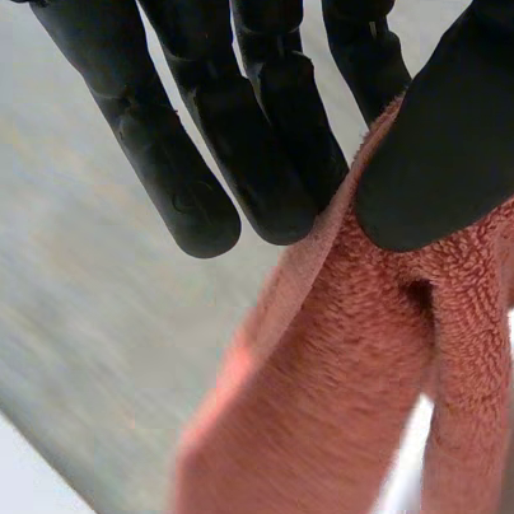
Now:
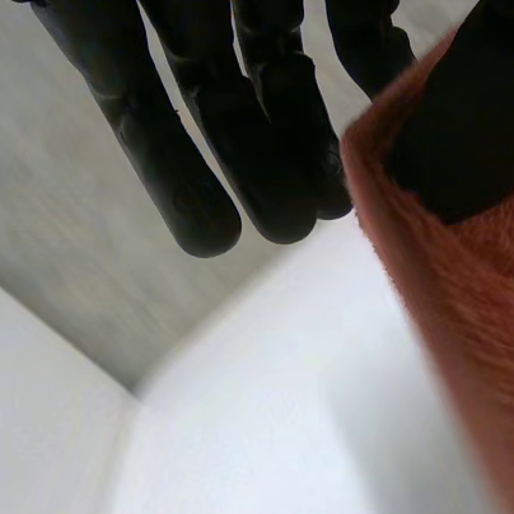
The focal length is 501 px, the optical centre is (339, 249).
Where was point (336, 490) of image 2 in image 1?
out of view
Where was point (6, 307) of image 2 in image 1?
[73, 510]
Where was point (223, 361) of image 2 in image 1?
out of view
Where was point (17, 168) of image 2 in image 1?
[98, 372]
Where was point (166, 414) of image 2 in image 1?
out of view
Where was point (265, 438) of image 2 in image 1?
out of view
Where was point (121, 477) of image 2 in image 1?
out of view
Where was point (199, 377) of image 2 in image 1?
out of view
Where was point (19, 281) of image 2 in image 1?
[88, 481]
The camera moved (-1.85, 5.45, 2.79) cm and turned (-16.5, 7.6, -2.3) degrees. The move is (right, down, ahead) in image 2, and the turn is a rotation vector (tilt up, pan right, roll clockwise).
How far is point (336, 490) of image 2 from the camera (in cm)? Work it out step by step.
Same point in image 1: out of view, so can't triangulate
Depth by eye ≈ 25.6 cm
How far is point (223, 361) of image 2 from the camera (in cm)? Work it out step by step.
Same point in image 1: out of view, so can't triangulate
Depth by eye ≈ 50.6 cm
